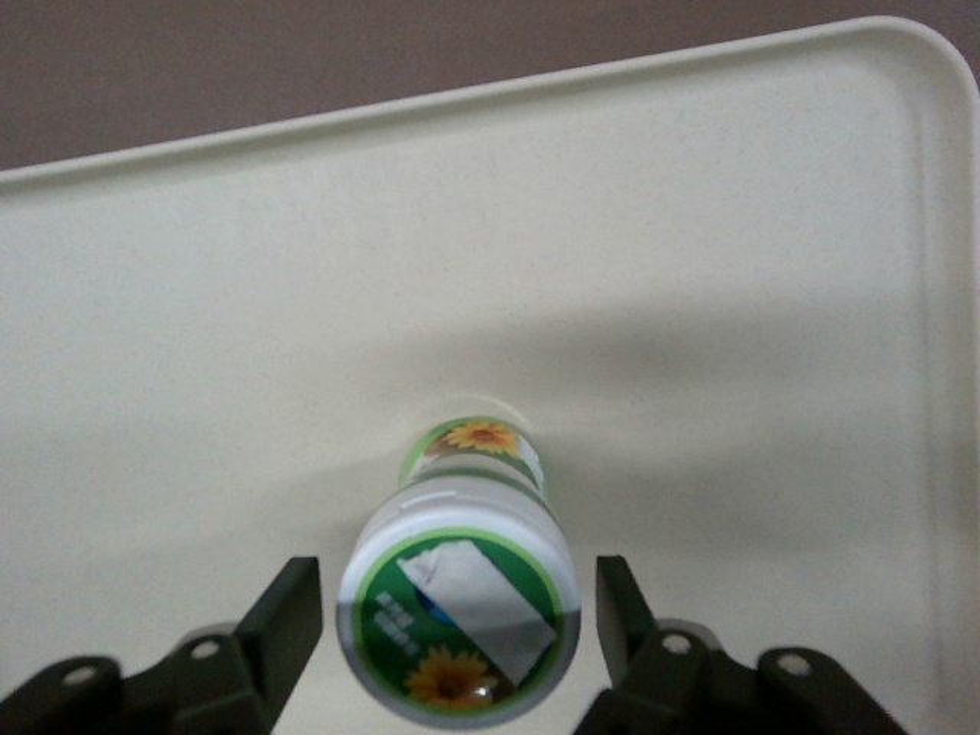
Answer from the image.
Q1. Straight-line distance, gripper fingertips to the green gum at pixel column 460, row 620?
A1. 0.028 meters

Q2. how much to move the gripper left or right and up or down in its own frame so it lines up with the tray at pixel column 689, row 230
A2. 0.073 meters right, 0.093 meters up

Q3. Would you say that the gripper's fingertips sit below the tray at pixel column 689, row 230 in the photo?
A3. yes

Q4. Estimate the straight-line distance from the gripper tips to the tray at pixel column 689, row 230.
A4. 0.130 meters

